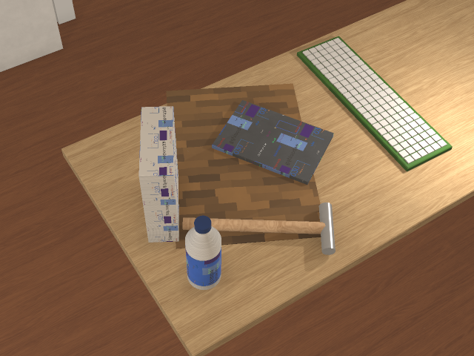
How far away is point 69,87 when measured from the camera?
2.633 m

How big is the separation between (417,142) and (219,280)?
0.563 meters

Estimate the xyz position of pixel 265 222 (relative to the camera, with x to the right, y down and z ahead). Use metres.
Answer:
(0.058, 0.089, 1.358)

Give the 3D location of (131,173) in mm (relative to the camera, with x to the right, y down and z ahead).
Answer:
(-229, -9, 1460)

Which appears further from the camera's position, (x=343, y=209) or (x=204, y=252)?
(x=343, y=209)

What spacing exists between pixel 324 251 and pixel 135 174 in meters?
0.440

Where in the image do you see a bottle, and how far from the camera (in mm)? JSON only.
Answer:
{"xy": [204, 254], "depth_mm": 1191}

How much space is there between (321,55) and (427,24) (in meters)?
0.330

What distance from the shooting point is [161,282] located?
51.12 inches

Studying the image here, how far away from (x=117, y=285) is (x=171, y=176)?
39.58 inches

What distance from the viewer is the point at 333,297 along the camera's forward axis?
2.092 meters

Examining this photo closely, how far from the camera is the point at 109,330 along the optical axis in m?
2.007

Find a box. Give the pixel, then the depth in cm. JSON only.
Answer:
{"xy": [159, 173], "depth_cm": 118.4}

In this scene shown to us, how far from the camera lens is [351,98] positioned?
1.595m

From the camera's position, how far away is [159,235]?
4.372 ft

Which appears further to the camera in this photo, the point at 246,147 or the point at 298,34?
the point at 298,34

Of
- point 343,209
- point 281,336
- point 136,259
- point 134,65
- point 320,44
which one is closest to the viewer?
point 136,259

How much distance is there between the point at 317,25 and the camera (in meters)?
2.900

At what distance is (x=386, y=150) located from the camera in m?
1.519
